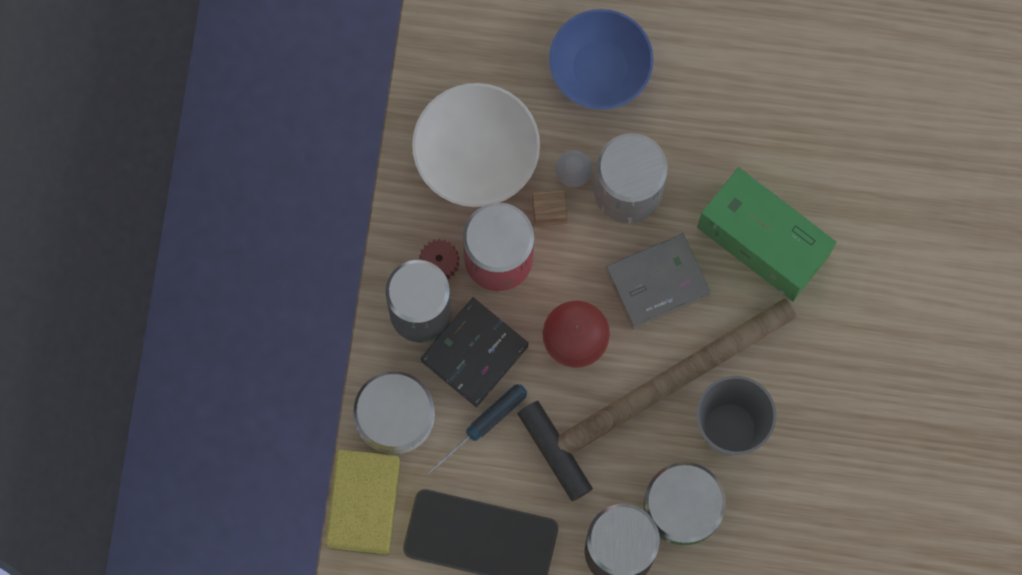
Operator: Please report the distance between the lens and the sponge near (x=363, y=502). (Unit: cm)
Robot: Approximately 311 centimetres.
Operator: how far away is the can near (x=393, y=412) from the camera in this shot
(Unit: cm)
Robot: The depth is 313 centimetres.
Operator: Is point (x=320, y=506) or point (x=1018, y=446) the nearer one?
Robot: Point (x=1018, y=446), by the look of it.
